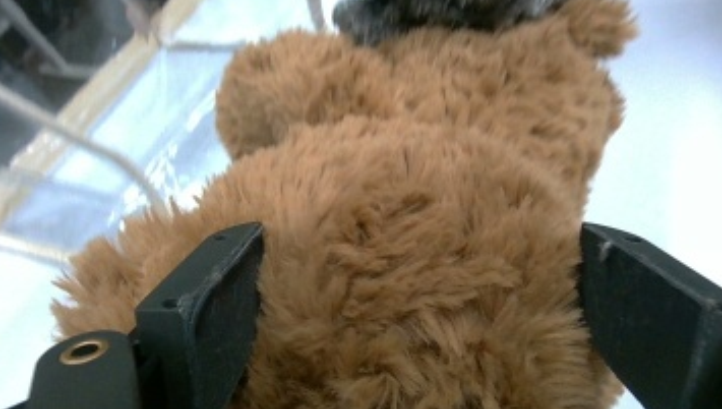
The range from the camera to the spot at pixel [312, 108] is 14cm.
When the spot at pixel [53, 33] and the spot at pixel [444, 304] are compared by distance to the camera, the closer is the spot at pixel [444, 304].
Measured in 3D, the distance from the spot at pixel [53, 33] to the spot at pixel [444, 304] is 48cm.
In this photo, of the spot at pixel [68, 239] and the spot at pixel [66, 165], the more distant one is the spot at pixel [66, 165].
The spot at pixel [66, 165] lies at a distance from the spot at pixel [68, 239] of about 9cm.
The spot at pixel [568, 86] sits 16cm from the camera.
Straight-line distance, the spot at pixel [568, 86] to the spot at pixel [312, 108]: 9cm.
